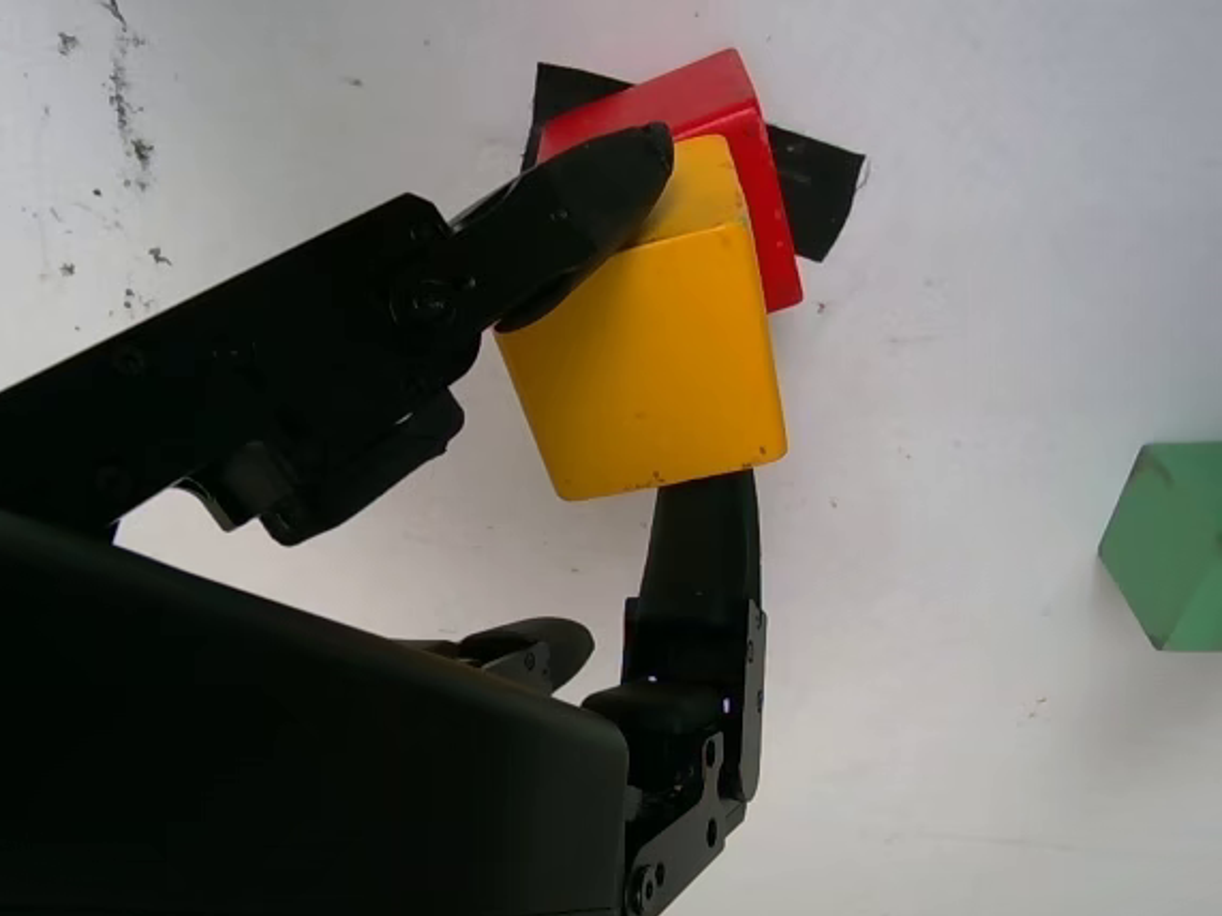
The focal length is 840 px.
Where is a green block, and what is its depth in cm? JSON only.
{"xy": [1163, 540], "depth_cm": 24.9}
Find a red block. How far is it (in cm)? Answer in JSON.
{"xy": [705, 97], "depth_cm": 17.5}
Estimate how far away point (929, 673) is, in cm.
33.3
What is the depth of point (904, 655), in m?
0.328
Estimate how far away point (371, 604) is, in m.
0.330
